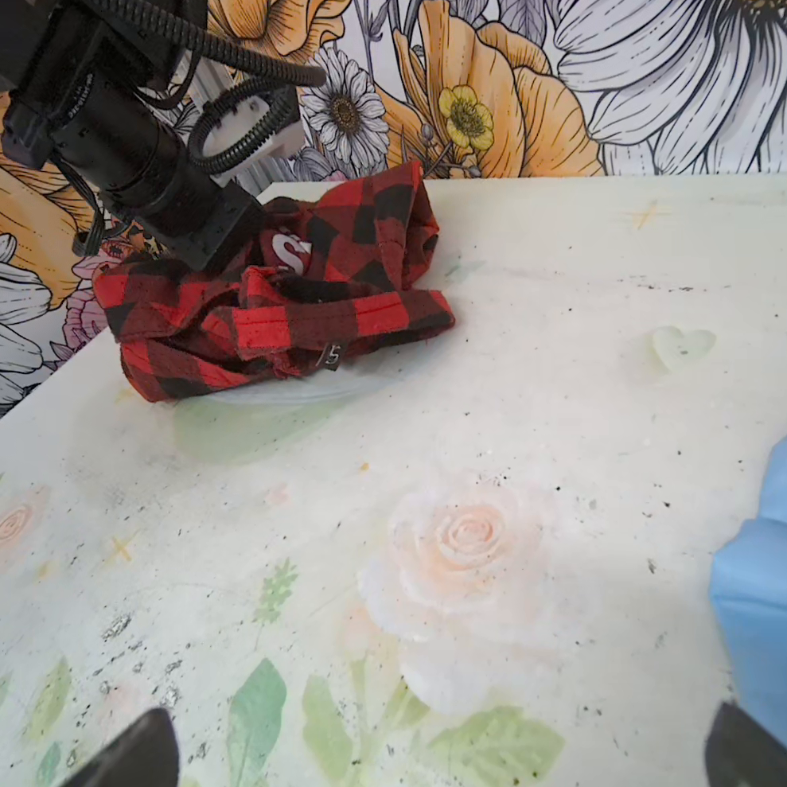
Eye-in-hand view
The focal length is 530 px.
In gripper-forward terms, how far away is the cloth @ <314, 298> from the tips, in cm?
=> 31.6 centimetres along the approach axis.
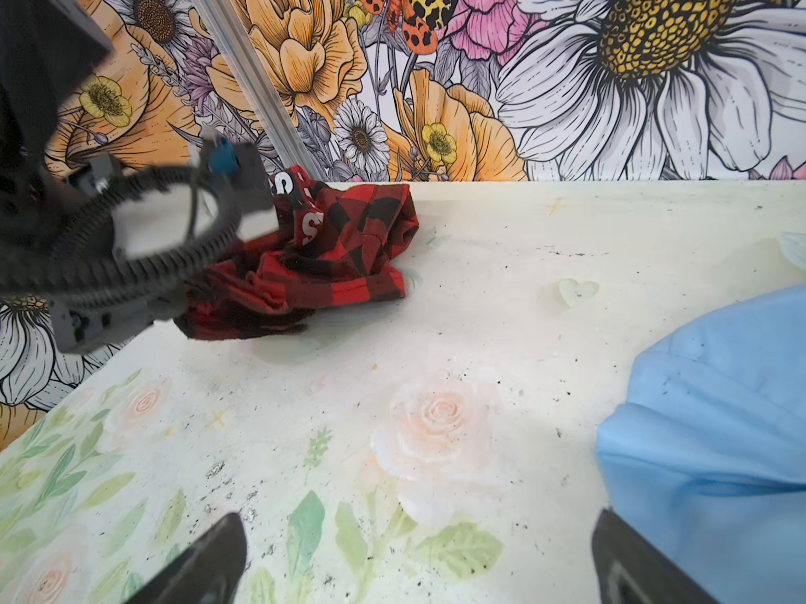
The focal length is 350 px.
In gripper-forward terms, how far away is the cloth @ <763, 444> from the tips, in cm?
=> 6.4 centimetres along the approach axis.
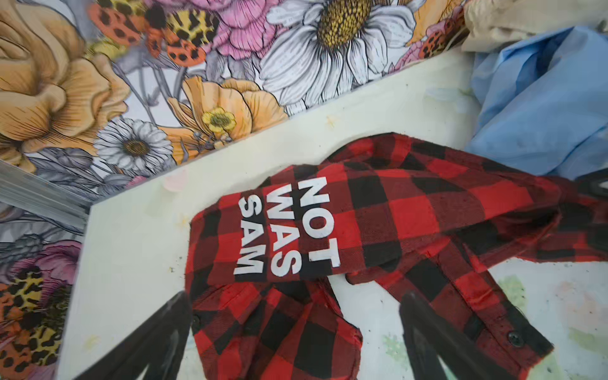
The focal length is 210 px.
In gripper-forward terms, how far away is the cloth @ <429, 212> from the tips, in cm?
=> 11.4 centimetres along the approach axis.
